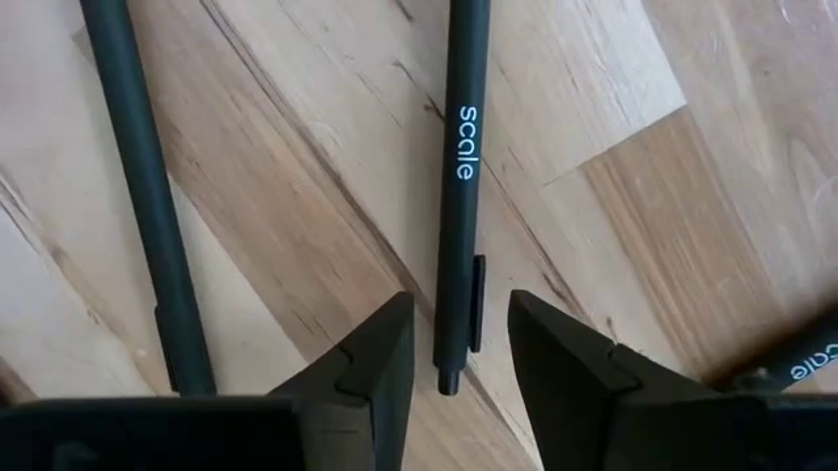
Measured from the fingertips, the black pen near (460, 196) is 30 millimetres away.
